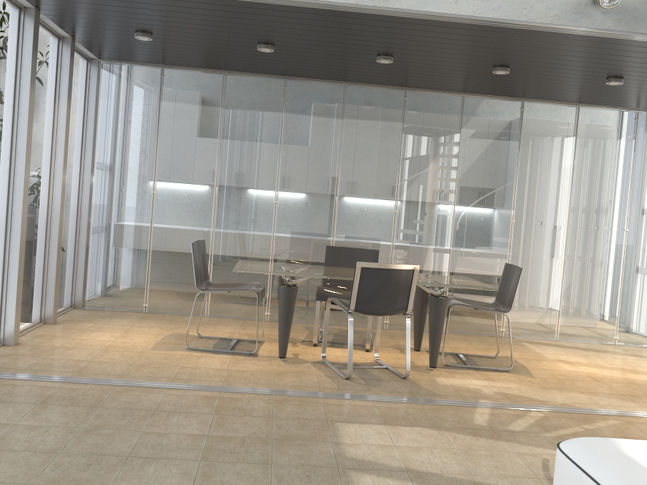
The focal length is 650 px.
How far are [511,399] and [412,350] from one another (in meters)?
1.53

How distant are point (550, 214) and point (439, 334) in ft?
8.60

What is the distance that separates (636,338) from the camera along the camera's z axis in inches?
296

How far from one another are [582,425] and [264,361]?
244cm

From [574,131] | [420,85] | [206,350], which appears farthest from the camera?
[574,131]

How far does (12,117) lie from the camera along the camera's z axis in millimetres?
5079

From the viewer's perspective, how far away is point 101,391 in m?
4.25

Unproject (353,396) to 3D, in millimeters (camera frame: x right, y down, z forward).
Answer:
(212, 1078, 4573)

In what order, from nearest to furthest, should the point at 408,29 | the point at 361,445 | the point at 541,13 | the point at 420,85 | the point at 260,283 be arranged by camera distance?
the point at 361,445, the point at 541,13, the point at 408,29, the point at 260,283, the point at 420,85

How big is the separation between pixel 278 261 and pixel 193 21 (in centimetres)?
290

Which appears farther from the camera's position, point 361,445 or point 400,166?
point 400,166

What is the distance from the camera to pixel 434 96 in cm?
719

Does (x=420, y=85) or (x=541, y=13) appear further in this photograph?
(x=420, y=85)

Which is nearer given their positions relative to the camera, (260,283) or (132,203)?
(260,283)

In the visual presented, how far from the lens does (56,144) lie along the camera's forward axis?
603 cm

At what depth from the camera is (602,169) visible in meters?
7.38

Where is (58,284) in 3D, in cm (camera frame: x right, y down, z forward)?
(-254, 40, 619)

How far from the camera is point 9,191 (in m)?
5.13

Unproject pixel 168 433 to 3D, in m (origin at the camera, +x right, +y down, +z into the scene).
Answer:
(-0.86, 1.06, 3.60)

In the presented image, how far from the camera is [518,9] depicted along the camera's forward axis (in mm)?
4427

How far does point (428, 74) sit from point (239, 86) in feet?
6.80

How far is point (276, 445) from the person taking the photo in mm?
3552

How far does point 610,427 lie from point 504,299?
1.81 metres
